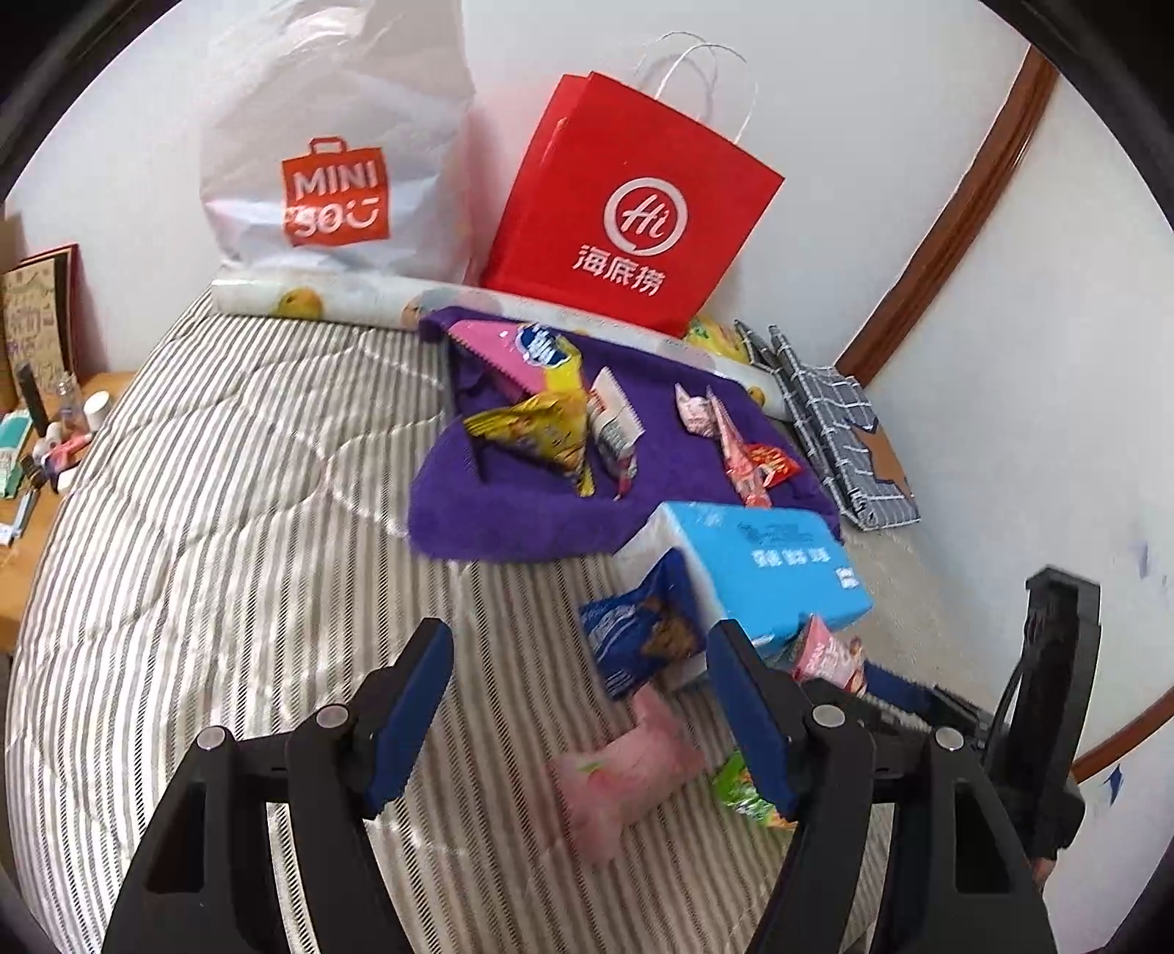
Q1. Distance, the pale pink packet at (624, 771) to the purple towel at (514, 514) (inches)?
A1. The distance is about 5 inches.

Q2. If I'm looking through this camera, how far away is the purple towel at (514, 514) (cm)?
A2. The purple towel at (514, 514) sits about 22 centimeters away.

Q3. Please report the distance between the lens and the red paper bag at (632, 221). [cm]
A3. Roughly 37 centimeters.

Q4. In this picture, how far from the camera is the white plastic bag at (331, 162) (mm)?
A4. I'd estimate 224 millimeters.

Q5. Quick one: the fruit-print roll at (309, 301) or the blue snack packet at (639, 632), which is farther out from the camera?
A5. The fruit-print roll is the farther one.

